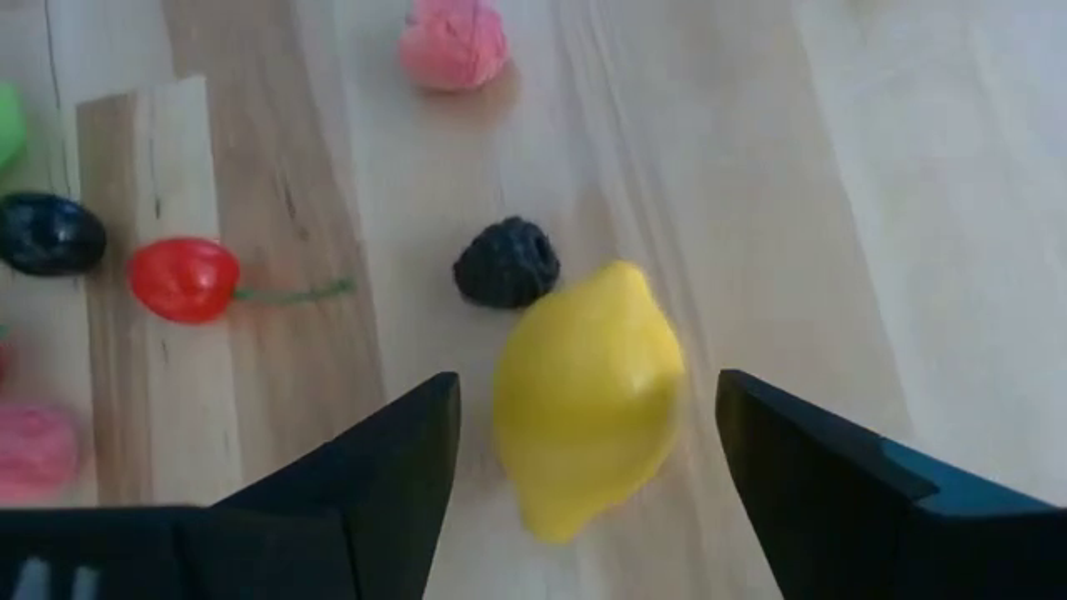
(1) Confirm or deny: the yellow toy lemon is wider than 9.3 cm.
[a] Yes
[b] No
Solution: b
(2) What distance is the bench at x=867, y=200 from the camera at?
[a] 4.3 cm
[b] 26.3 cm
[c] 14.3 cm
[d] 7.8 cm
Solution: c
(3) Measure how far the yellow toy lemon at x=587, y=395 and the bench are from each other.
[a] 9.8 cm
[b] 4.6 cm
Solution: a
